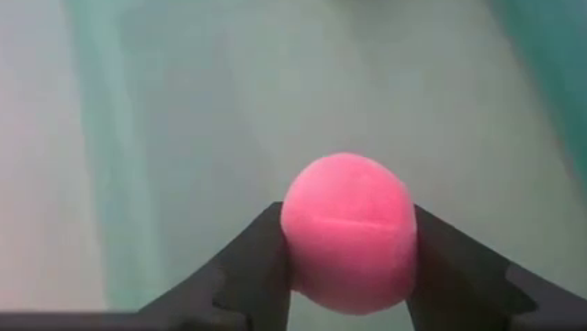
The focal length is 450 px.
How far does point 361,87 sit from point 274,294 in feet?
0.32

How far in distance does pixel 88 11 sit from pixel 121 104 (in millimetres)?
53

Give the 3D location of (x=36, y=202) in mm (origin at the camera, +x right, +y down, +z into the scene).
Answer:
(-109, 15, 189)

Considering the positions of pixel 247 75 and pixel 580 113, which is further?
pixel 247 75

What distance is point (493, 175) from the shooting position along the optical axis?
141 mm

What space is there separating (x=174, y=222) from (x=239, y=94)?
0.06m

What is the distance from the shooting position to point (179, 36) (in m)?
0.19

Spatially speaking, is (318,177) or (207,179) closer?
(318,177)

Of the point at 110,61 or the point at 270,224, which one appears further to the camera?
the point at 110,61

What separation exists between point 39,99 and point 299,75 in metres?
0.12

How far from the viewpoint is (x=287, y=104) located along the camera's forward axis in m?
0.17

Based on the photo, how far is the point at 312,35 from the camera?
0.560 ft

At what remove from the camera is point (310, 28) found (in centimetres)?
17.2

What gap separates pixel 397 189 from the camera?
9.5 cm

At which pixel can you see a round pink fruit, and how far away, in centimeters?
(350, 213), 8.8 centimeters

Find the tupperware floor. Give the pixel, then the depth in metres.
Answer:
(204, 122), 0.175 metres

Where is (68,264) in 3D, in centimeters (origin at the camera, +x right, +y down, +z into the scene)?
(-8.9, 3.9, 17.8)

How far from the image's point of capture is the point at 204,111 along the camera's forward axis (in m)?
0.18

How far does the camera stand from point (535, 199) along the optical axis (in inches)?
5.36
